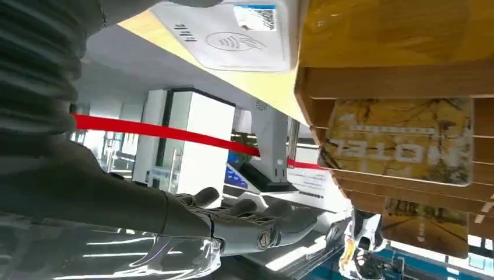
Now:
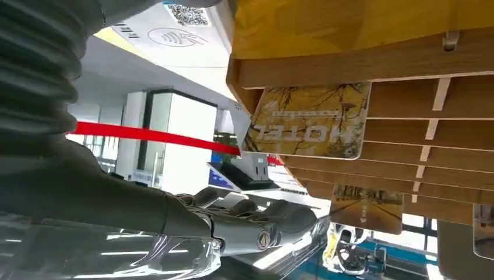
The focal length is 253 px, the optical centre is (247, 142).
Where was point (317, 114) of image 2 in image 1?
[408, 131]
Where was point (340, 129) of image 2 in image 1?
[440, 150]
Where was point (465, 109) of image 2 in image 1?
out of view
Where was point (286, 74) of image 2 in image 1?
[365, 86]
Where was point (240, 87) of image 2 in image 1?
[308, 97]
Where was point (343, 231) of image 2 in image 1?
[362, 238]
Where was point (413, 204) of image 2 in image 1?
[476, 224]
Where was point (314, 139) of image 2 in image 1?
[407, 159]
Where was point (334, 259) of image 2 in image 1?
[350, 266]
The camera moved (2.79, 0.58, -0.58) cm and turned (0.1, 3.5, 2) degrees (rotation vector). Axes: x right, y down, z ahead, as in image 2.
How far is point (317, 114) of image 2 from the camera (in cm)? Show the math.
In image 1: (408, 131)
Lens distortion: small
Without the rotation = (408, 131) rotated by (-0.1, -3.5, -2) degrees = (387, 127)
Shift in x = 387 - 317 = 70 px
Pixels from centre = 387 - 247 = 140 px
Depth = (focal length · move right - pixels from centre · move ahead) / shift = (253 · 2.79 - 140 · (-0.58)) / 70 = (705.87 - (-81.2)) / 70 = 787.07 / 70 = 11.2 cm
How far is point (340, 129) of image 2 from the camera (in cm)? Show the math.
In image 1: (440, 150)
Lens distortion: small
Without the rotation = (440, 150) rotated by (-0.1, -3.5, -2) degrees = (417, 144)
Shift in x = 417 - 340 = 77 px
Pixels from centre = 417 - 247 = 170 px
Depth = (focal length · move right - pixels from centre · move ahead) / shift = (253 · 2.79 - 170 · (-0.58)) / 77 = (705.87 - (-98.6)) / 77 = 804.47 / 77 = 10.4 cm
